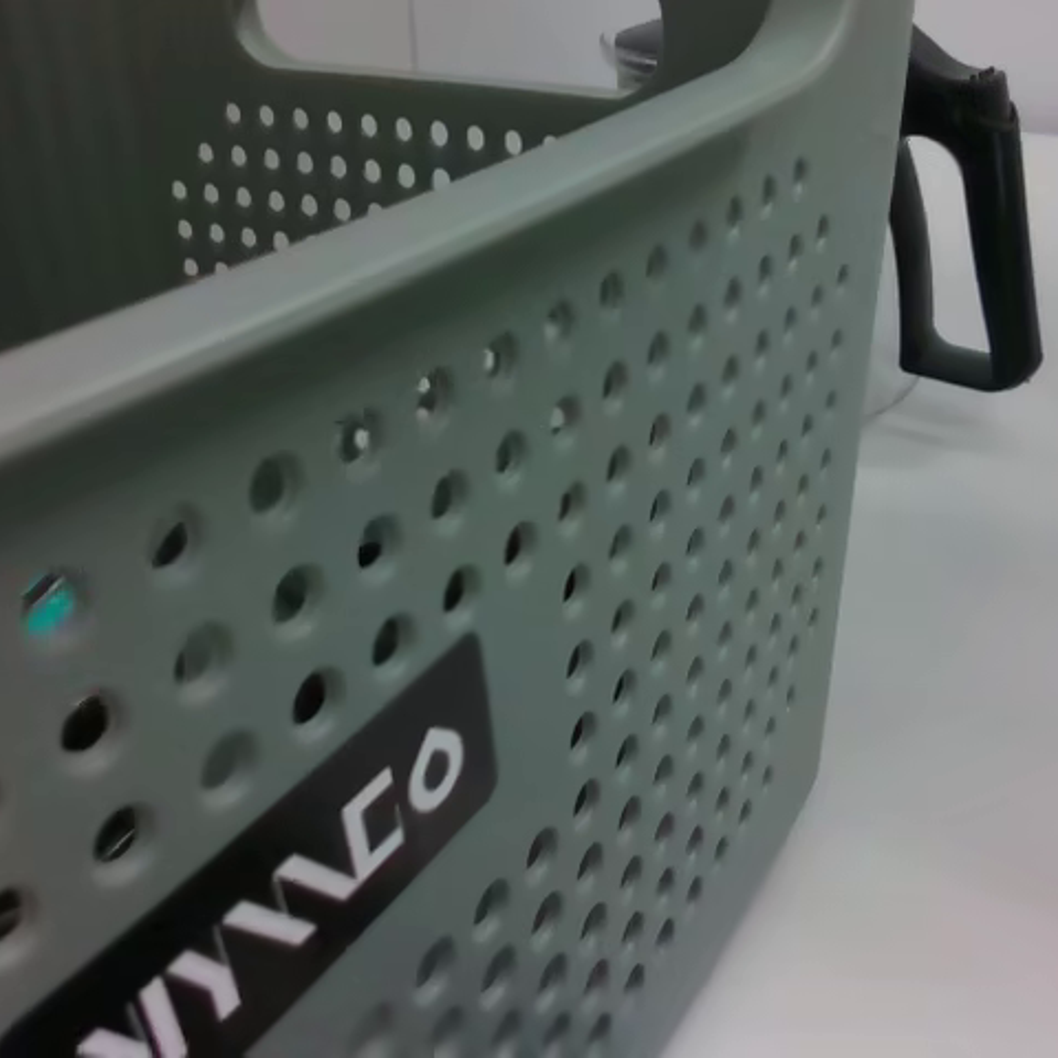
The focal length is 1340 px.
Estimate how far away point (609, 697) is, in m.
0.164
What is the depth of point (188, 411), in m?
0.093
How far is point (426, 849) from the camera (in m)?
0.135
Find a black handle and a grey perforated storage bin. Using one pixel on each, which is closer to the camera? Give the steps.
Black handle: at (957, 109), depth ≈ 36.6 cm
Grey perforated storage bin: at (316, 644), depth ≈ 11.3 cm
Depths: 11.3 < 36.6
Closer to the camera: grey perforated storage bin
